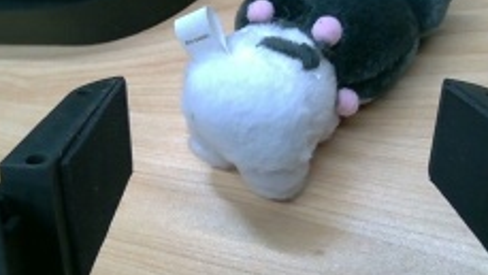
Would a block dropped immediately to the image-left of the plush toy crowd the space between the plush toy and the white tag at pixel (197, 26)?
Yes.
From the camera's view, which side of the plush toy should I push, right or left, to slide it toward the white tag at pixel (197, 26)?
Right.
